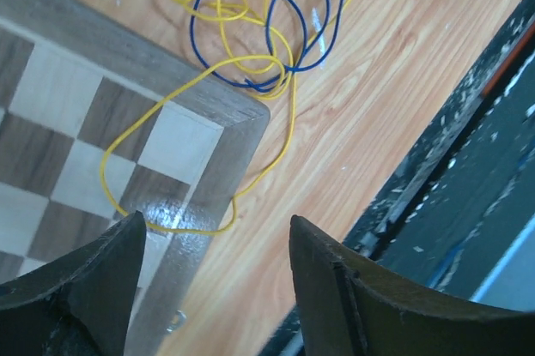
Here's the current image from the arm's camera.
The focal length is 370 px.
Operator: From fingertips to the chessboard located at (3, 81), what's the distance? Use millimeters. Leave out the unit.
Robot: 105
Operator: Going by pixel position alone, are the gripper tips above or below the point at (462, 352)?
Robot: above
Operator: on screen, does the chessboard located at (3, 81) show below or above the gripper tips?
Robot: above
